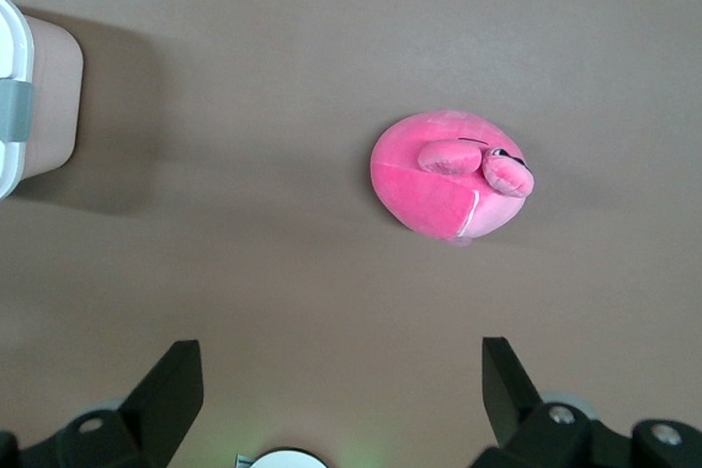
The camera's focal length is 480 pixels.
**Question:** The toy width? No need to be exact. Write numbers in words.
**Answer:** Seventeen centimetres

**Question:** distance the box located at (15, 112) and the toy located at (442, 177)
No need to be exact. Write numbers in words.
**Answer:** Forty-four centimetres

